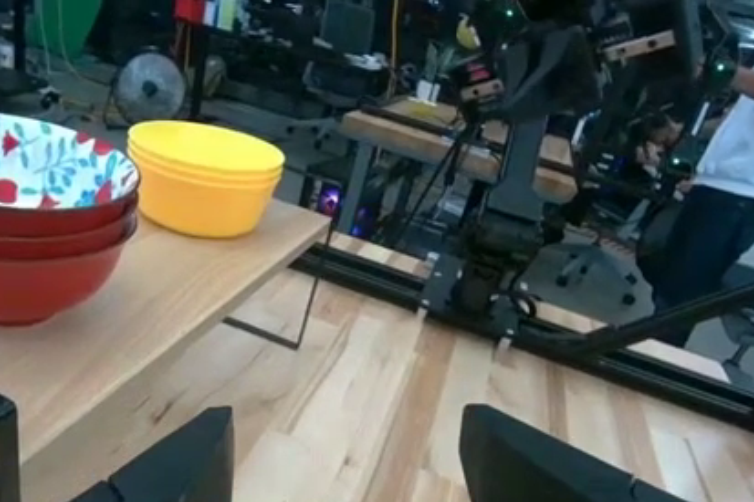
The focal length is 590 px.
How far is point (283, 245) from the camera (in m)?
0.471
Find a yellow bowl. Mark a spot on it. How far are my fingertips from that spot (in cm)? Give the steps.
Where the fingertips would meet: pixel (354, 435), depth ≈ 11.0 cm
Yellow bowl: pixel (192, 141), depth ≈ 48.1 cm
Forward = object depth − fingertip depth = 48.1 − 11.0 = 37.1 cm
Right of the fingertips ≈ -9.7 cm
Down from the fingertips ≈ -17.4 cm
Straight-line distance = √(forward² + right² + down²) = √(37.1² + (-9.7)² + (-17.4)²) = 42.1 cm
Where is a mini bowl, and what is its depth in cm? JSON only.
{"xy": [10, 292], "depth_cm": 25.8}
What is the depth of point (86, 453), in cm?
43.6
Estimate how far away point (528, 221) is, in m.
0.681
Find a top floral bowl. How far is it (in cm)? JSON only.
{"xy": [6, 161], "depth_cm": 31.9}
